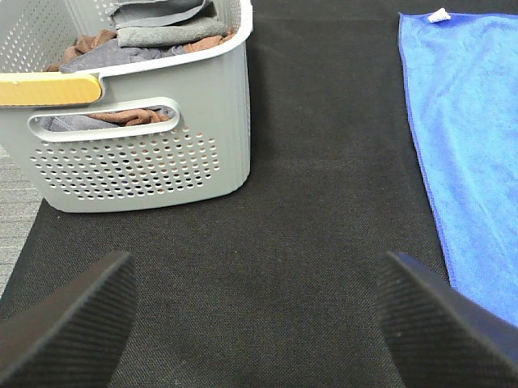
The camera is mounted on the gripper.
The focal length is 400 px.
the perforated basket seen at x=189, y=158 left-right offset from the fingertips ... Left: 0.062 metres
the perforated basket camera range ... 0.386 metres
